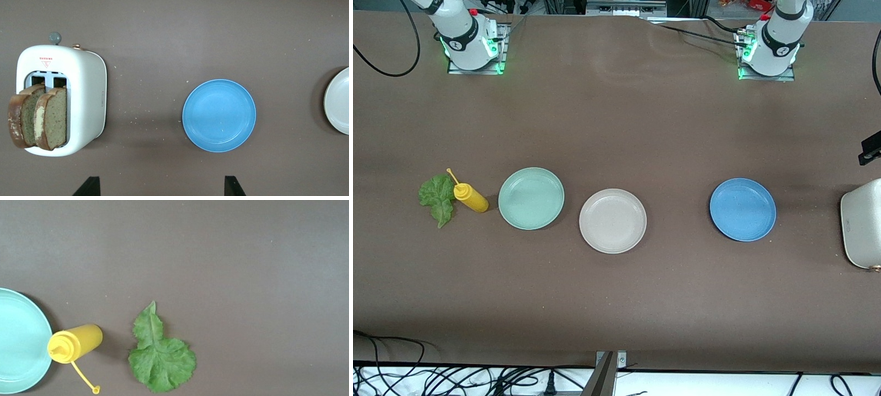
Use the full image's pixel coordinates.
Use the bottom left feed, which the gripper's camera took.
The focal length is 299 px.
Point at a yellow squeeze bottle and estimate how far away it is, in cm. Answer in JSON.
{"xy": [77, 344], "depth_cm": 42.7}
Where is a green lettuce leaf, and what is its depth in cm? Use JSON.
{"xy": [161, 357], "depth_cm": 55.8}
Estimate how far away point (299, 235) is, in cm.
53.0
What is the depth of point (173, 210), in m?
0.525
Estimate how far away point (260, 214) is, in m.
0.525
